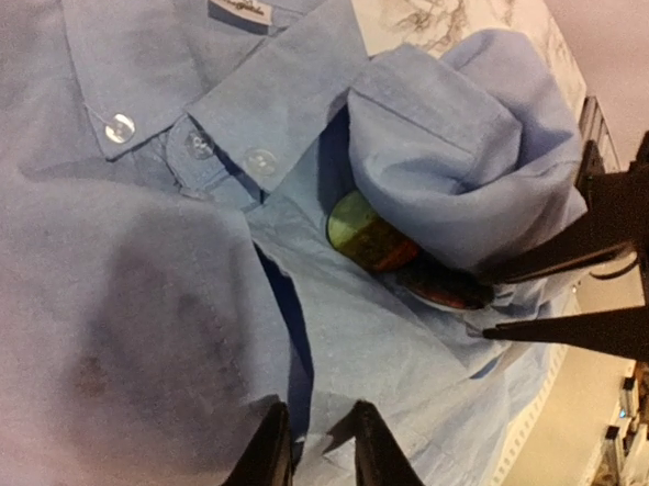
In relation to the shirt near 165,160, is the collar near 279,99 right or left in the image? right
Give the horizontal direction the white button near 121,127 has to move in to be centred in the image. right
